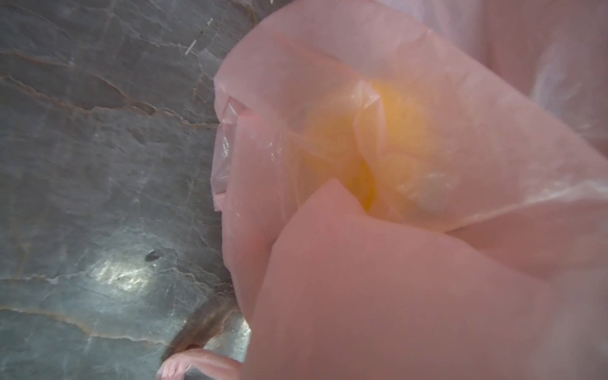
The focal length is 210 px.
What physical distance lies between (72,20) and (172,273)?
4.90 inches

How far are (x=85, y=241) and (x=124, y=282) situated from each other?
0.03 meters

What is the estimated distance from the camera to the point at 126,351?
11.1cm

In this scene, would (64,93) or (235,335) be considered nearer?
(64,93)

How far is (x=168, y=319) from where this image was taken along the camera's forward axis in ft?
0.39

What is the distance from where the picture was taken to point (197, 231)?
121 millimetres

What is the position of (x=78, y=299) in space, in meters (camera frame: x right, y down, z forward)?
(-0.109, 0.051, 0.104)

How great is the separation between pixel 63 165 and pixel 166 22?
0.08 meters

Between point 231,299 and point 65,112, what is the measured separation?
121 millimetres

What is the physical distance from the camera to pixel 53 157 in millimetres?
99

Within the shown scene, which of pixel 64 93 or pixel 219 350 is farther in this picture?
pixel 219 350

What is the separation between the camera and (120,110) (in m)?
0.11

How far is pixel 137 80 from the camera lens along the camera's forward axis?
10.9 cm

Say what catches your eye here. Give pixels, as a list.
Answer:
- yellow fruit (394, 131)

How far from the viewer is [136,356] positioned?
11.3 centimetres

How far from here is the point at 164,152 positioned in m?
0.11

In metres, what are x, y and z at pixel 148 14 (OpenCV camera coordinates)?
(-0.079, -0.084, 0.110)
